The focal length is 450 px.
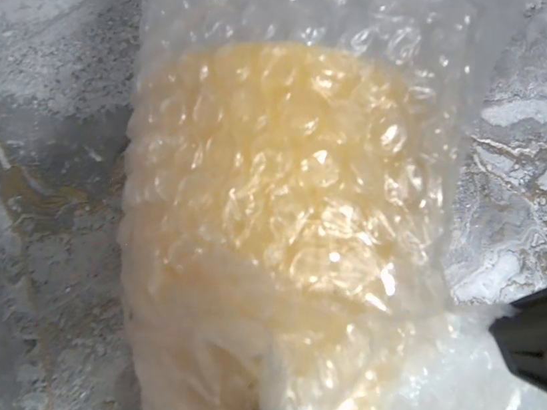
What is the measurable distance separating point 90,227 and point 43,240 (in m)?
0.016

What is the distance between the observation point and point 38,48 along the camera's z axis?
0.554 ft

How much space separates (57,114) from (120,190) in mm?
35

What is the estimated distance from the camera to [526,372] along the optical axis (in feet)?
0.392

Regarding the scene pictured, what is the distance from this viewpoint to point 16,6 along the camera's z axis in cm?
16.9

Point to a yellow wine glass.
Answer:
[266, 205]

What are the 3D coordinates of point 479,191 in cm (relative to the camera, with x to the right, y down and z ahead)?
(9.8, -0.6, 21.3)

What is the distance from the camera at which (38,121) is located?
0.165 m

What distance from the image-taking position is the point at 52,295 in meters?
0.159

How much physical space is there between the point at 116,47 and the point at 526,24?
20.8cm

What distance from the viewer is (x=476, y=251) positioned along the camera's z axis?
0.208 metres

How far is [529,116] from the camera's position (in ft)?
0.746

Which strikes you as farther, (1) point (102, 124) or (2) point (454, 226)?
(2) point (454, 226)

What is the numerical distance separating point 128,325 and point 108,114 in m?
0.074

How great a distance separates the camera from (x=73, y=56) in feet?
0.563

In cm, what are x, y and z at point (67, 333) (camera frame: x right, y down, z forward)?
(-7.2, 4.2, 15.8)
